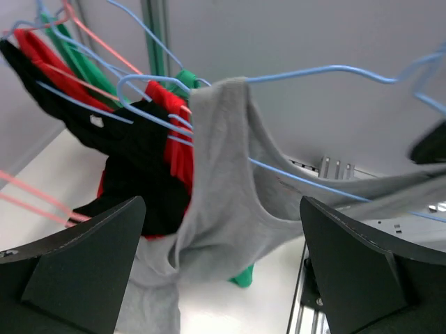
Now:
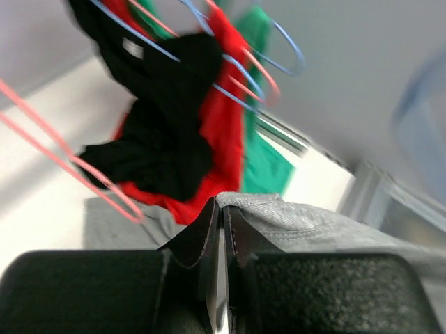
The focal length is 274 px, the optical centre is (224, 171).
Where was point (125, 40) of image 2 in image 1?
[90, 115]
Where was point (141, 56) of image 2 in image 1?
[100, 125]
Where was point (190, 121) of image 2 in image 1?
[157, 166]
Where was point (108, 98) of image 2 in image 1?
[86, 161]
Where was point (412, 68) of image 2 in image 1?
[333, 75]
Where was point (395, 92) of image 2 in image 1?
[327, 96]
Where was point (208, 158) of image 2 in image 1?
[182, 192]
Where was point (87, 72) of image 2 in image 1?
[62, 142]
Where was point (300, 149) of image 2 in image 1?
hidden
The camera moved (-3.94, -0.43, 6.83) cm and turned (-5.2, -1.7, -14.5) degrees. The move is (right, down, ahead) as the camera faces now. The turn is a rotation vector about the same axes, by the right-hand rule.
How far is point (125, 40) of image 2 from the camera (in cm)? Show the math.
In image 1: (90, 115)
Lens distortion: small
With the camera's turn undone = (90, 115) rotated by (5.2, 1.7, 14.5) degrees = (118, 58)
Shift in y = 58 - 40 = 18 px
Pixels from centre = 58 - 171 = -113 px
Depth = (focal length × move down - pixels from centre × move ahead) / shift = (274 × (-0.43) - (-113) × 6.83) / 18 = (-117.82 - (-771.79)) / 18 = 653.97 / 18 = 36.3 cm
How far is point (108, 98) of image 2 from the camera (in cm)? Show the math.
In image 1: (86, 161)
Lens distortion: small
With the camera's turn undone = (86, 161) rotated by (5.2, 1.7, 14.5) degrees = (104, 103)
Shift in y = 103 - 98 = 5 px, too small to triangulate
Estimated depth ≈ 64.0 cm
